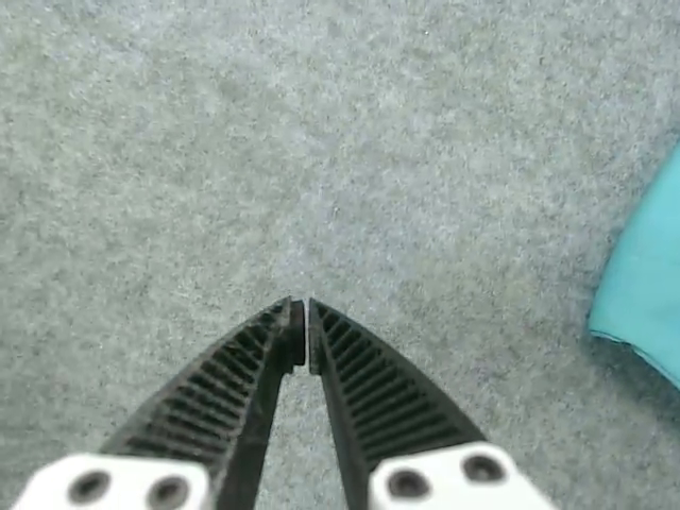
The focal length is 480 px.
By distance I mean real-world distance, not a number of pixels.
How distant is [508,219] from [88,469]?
0.190 meters

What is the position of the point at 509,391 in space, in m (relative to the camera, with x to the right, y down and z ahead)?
(0.076, 0.062, 0.210)

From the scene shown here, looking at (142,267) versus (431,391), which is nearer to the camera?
(431,391)

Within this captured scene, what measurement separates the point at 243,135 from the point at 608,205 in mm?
168

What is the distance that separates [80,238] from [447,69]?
0.174m

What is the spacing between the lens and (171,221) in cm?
20.0

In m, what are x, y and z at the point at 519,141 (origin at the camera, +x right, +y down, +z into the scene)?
(0.085, -0.049, 0.221)

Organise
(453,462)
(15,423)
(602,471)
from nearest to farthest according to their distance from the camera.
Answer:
(453,462)
(15,423)
(602,471)

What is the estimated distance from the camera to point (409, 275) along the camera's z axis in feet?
0.687

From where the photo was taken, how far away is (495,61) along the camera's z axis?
224 millimetres

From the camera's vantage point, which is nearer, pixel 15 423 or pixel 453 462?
pixel 453 462

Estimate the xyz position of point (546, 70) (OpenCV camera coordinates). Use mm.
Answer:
(99, -83, 226)

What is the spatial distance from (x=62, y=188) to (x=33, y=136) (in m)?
0.025

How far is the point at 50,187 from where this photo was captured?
196 millimetres

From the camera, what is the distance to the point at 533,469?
20.8cm

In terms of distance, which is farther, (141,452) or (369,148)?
(369,148)

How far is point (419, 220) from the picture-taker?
0.212 metres

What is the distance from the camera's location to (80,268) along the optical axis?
0.195 meters

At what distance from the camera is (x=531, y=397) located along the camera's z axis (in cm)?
21.1

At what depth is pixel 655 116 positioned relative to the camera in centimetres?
23.0

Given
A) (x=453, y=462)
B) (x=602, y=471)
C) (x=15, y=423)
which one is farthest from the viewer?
(x=602, y=471)

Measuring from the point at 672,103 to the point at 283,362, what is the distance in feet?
0.753

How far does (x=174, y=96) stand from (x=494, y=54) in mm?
145
